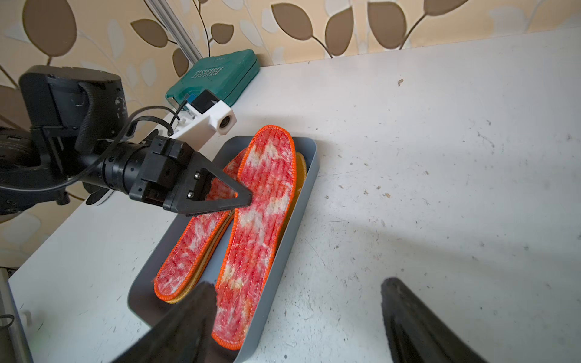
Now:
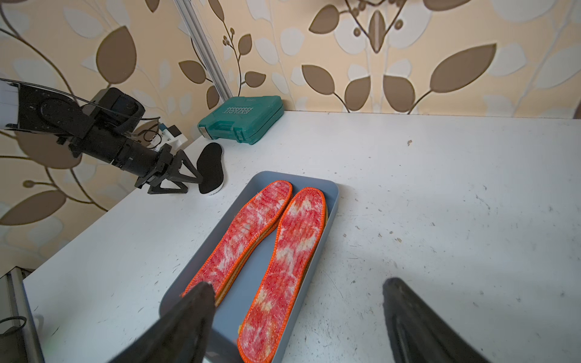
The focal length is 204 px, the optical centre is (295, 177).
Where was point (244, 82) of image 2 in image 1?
[212, 38]
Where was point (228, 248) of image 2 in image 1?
[200, 226]
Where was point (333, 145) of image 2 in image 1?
[313, 98]
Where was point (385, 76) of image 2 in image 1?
[369, 4]
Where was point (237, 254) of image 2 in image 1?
[209, 231]
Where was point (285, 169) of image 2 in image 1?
hidden
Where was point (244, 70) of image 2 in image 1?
[209, 23]
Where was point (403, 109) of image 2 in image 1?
[394, 45]
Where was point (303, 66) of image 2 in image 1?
[273, 6]
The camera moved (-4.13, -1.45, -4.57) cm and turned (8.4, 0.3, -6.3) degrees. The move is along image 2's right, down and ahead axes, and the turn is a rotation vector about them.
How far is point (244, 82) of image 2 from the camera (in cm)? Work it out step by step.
In image 1: (212, 38)
Lens distortion: small, but non-square pixels can throw off triangulation
Estimated depth ≈ 75.9 cm
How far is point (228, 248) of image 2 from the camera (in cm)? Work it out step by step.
In image 1: (200, 226)
Lens distortion: small
With the camera's turn undone = (200, 226) rotated by (-8.4, -0.3, 6.3) degrees = (188, 248)
Parallax in x = 188 - 228 = -40 px
Pixels from centre = 188 - 295 = -107 px
Depth = (focal length · move right - pixels from centre · move ahead) / parallax = (204 · (-4.13) - (-107) · (-4.57)) / (-40) = (-842.52 - 488.99) / (-40) = -1331.51 / (-40) = 33.3 cm
